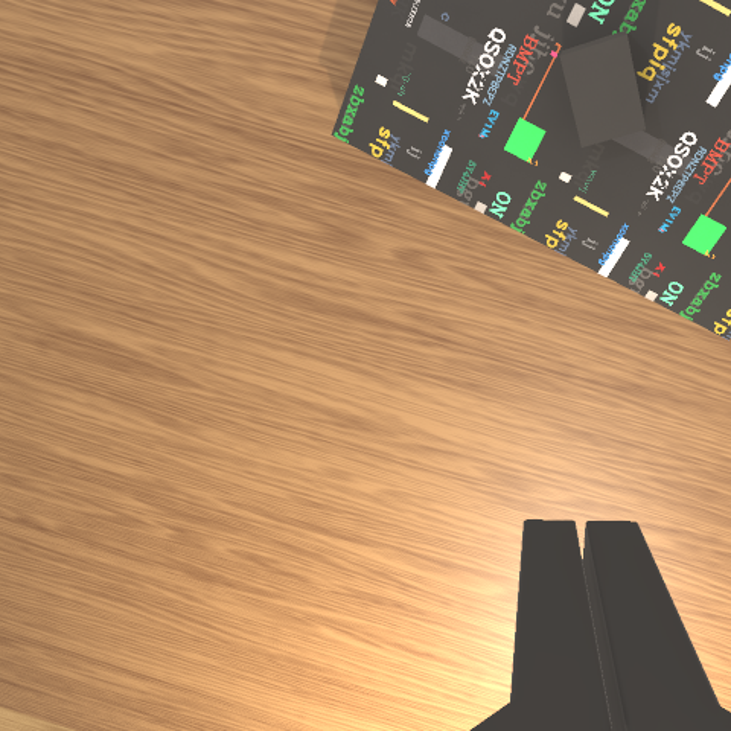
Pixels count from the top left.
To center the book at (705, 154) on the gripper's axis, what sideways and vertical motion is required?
That's 3.5 in to the right and 0.5 in up.

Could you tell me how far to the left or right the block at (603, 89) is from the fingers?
About 1.5 in to the right.

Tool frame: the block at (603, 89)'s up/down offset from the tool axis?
Go 1.6 in up.

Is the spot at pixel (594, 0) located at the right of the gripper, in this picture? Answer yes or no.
yes

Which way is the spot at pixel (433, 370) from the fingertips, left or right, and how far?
About 1.7 in to the left, I think.

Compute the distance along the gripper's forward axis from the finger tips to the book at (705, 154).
That'd be 11.1 in.

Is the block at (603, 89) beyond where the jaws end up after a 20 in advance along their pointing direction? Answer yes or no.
no

